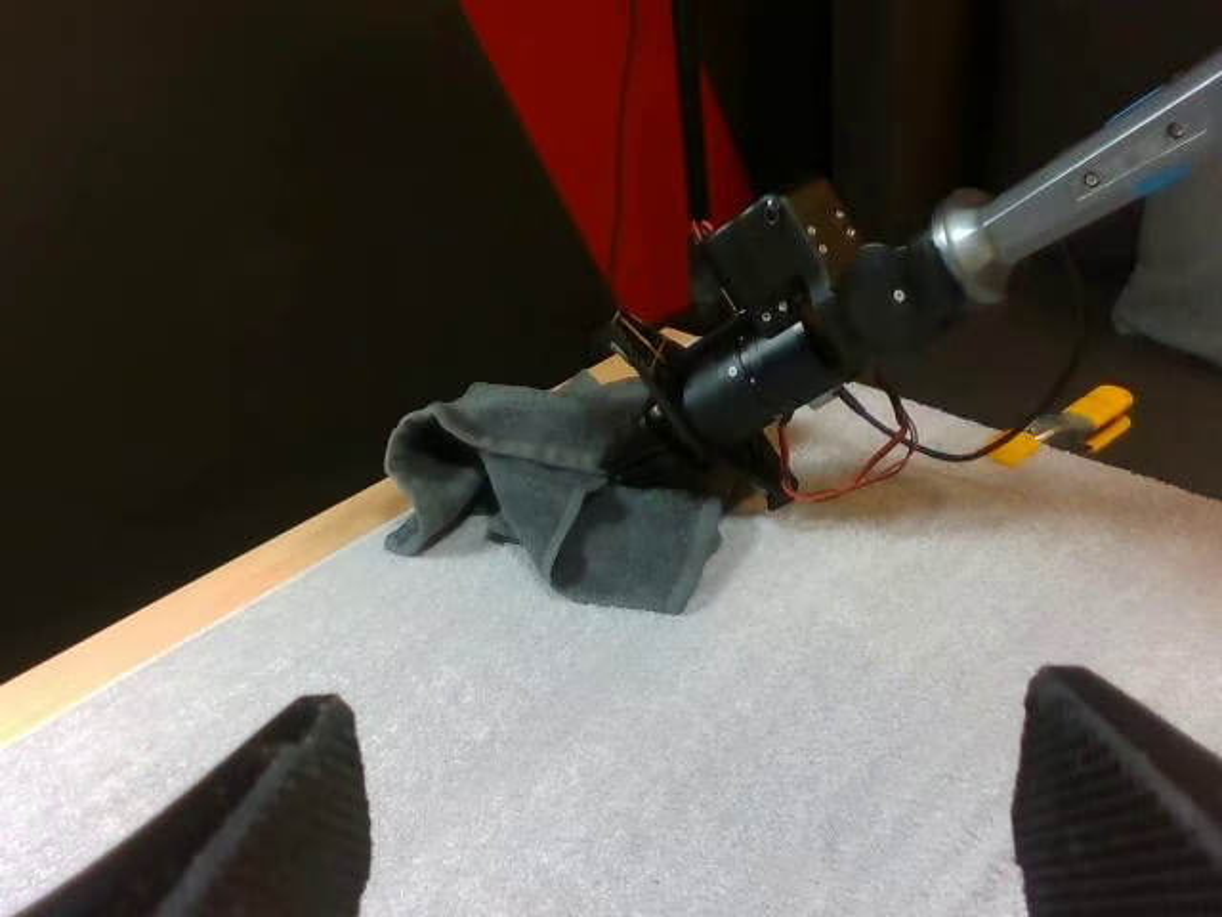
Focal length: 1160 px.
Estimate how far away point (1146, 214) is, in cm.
132.2
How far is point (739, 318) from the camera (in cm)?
64.6
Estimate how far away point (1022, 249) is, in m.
0.547
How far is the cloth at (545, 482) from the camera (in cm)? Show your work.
True size ≈ 21.2 cm
Edge pixels: (385, 462), (722, 505)
Apparent size = √((722 - 385)² + (505 - 462)²) = 340 px
Distance from the camera = focal length · true size / apparent size = 1160 · 21.2 / 340 = 72.3 cm
